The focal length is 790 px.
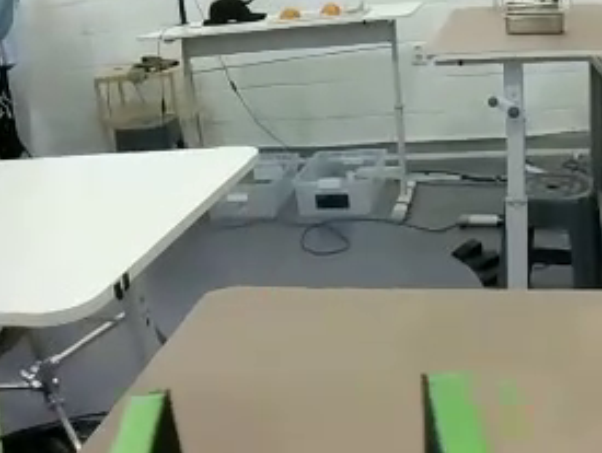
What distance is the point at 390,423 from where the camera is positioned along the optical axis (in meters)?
0.523

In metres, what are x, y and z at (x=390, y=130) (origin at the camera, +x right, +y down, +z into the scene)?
(0.497, -0.531, 4.355)

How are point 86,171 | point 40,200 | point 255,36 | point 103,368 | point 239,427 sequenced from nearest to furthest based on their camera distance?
point 239,427, point 40,200, point 86,171, point 103,368, point 255,36

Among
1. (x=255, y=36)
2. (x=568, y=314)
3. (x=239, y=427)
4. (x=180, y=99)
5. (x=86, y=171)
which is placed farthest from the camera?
(x=180, y=99)

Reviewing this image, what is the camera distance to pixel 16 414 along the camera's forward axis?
2.271 metres

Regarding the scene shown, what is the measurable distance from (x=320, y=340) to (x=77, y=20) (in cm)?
430.8

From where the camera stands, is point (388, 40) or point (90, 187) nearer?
point (90, 187)

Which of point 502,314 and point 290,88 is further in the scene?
point 290,88

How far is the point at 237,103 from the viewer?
175.85 inches

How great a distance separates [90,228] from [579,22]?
6.895 ft

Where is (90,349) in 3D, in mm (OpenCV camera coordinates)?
(-728, 428, 2677)

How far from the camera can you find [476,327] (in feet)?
2.089

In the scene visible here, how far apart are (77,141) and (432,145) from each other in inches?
85.64

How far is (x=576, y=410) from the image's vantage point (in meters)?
0.510

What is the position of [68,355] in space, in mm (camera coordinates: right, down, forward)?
(-790, 443, 2614)

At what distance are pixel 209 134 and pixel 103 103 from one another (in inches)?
25.00

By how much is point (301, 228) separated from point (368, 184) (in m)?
0.399

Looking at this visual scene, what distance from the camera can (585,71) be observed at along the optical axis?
4.129m

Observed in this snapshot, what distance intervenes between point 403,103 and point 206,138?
116.1 cm

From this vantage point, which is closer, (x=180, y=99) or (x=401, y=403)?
(x=401, y=403)

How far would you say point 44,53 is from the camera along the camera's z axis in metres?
4.637

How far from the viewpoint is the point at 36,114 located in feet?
15.809

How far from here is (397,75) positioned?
12.965 feet
